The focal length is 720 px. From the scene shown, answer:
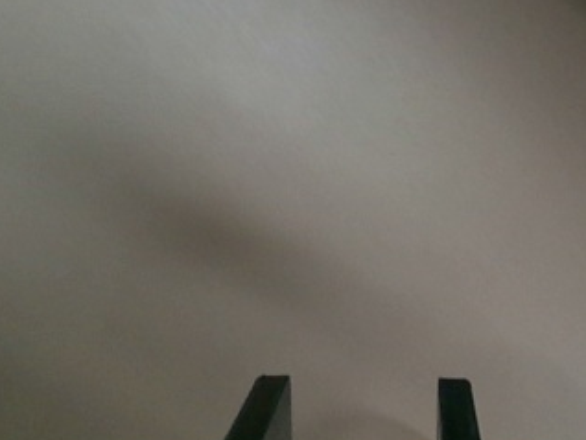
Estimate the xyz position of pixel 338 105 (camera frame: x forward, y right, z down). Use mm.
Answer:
(393, 25, -63)

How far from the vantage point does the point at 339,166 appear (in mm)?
400

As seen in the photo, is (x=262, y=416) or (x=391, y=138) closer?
(x=262, y=416)

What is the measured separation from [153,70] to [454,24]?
0.165 meters

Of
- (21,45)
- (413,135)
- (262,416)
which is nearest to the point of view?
(262,416)

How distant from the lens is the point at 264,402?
0.153m

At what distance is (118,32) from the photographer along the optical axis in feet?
1.233

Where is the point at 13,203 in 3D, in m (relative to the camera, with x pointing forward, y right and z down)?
(0.390, -0.140, -0.010)

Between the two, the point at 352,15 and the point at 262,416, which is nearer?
the point at 262,416

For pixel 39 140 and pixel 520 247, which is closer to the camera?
pixel 39 140

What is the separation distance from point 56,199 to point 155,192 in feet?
0.161

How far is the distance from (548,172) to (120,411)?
276mm

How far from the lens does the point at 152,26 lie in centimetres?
37.7

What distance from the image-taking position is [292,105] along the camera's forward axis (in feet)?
1.282

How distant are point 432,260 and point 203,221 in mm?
132

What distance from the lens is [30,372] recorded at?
1.343 ft

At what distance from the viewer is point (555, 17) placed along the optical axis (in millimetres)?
392

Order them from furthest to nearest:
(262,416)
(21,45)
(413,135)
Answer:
(413,135) → (21,45) → (262,416)

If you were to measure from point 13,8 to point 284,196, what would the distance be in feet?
0.542

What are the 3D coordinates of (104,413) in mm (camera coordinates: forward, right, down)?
(417, -100, 103)

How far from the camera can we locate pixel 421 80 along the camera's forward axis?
39.3cm

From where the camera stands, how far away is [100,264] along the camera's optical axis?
40.0 centimetres
